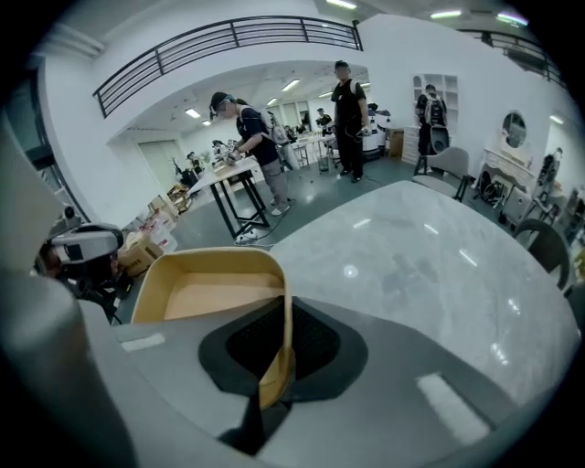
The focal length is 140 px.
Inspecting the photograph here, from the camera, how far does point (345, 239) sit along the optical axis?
314 millimetres

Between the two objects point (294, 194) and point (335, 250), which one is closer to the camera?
point (335, 250)

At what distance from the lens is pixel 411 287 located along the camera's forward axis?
0.629 ft

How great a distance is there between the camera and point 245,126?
102.0 cm

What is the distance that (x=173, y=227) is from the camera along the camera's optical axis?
8.103ft

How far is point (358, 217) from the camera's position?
35.7cm

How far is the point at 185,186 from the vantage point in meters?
4.335

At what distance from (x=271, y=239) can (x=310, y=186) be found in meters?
1.230

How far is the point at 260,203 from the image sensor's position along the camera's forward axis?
1.831 m

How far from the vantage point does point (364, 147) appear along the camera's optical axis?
2.295 m

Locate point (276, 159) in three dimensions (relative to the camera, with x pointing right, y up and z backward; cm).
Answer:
(-11.0, 72.2, -133.9)

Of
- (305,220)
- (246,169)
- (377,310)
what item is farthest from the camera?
(305,220)

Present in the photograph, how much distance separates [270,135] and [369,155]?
90.39 inches

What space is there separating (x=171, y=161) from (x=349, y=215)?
640.1 centimetres

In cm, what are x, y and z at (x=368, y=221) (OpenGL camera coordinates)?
(21.6, 2.1, -33.6)

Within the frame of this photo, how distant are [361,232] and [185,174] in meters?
6.026

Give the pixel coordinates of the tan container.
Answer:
(208,295)

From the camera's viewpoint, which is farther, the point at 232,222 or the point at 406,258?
the point at 232,222
